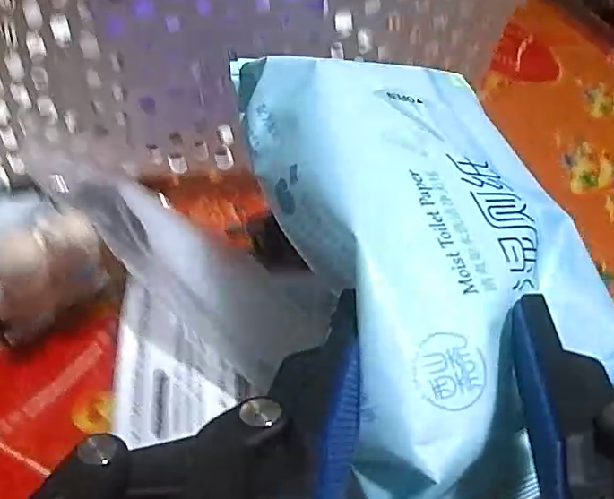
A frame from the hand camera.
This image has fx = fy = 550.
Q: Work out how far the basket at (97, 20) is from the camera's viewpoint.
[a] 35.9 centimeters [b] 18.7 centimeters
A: [b]
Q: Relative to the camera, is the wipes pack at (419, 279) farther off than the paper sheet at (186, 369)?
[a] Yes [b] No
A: [b]
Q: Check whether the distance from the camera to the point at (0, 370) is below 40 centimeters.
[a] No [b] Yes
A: [b]
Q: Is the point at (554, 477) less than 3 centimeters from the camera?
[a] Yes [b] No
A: [b]
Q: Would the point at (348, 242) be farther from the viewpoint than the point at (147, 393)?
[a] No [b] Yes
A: [a]
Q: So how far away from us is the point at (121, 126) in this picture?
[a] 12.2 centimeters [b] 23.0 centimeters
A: [b]
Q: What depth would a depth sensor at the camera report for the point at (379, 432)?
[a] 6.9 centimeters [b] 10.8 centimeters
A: [b]
